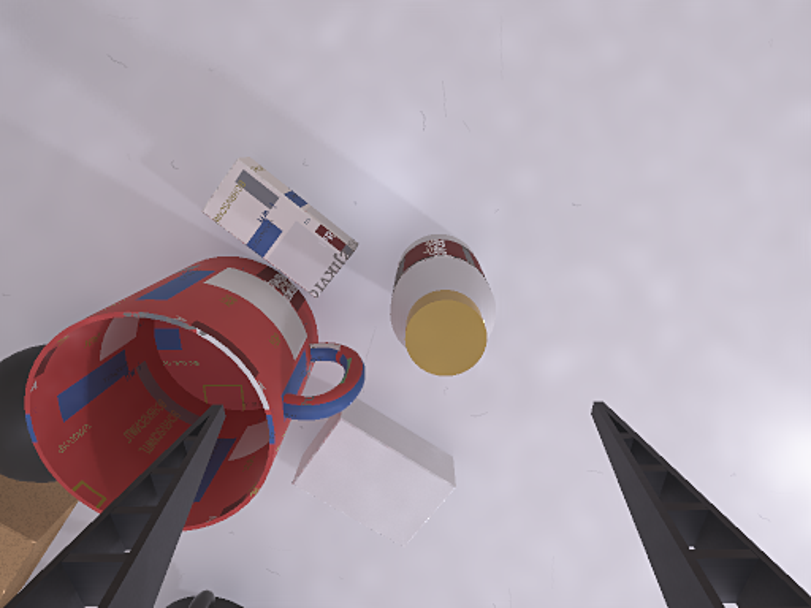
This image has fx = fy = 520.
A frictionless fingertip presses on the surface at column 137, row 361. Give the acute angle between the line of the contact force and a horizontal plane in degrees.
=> Roughly 1°
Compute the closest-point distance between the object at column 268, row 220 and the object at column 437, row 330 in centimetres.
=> Roughly 2.3 cm
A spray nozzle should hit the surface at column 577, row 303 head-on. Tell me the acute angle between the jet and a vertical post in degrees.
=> Roughly 0°
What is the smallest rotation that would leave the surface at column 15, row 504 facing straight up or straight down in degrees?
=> Roughly 90°
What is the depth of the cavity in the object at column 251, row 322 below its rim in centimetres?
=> Roughly 9.2 cm
